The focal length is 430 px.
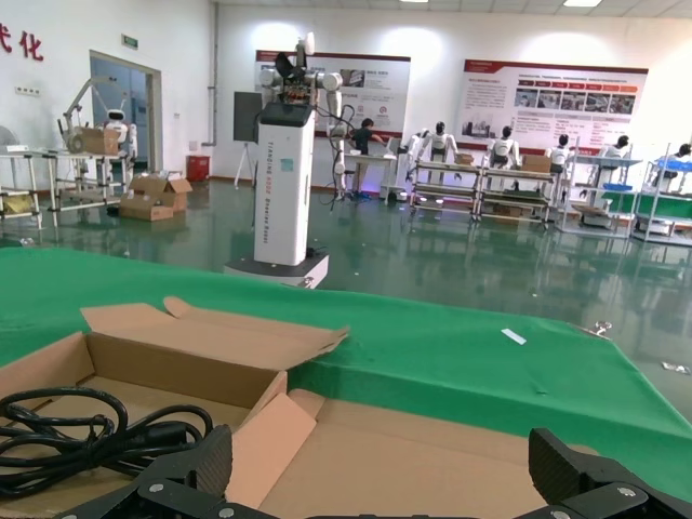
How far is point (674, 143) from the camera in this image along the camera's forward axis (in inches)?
224.64

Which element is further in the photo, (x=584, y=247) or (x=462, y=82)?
(x=462, y=82)

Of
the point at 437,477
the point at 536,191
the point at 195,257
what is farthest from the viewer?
the point at 536,191

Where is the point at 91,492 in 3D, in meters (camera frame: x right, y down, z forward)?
(-0.206, 0.185, 0.335)

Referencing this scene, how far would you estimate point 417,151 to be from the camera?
20.395 ft

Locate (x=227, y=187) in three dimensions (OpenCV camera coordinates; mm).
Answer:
(-1958, -1208, 6868)

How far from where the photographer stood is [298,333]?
2.087 feet

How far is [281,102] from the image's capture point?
8.391 ft

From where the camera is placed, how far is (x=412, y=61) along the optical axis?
623.1 centimetres

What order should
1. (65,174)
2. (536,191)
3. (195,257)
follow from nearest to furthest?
(195,257) < (65,174) < (536,191)

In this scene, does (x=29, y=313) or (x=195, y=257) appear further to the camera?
(x=195, y=257)

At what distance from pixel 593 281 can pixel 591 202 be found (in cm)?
245.0

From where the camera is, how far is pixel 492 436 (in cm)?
44.3

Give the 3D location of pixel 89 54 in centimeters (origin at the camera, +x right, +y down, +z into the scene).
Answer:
(-313.0, -250.8, 505.8)

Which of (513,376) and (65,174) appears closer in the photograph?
(513,376)

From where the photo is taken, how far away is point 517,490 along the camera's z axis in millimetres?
368

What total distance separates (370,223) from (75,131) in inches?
137.54

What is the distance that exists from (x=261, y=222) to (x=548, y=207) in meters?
4.636

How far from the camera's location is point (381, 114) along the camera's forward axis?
21.213 feet

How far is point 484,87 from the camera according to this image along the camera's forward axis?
20.194 feet

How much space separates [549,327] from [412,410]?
1.185 feet

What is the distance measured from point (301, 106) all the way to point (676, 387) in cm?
253.8

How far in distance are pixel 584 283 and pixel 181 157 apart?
579.6 cm
